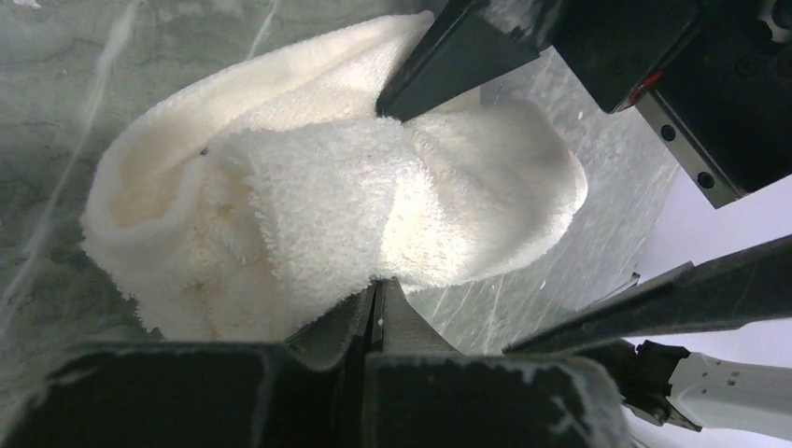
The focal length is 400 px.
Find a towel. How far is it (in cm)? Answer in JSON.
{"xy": [273, 198], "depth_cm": 9.4}
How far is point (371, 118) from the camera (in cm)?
13.1
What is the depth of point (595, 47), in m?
0.14
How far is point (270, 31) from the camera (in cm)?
11.8
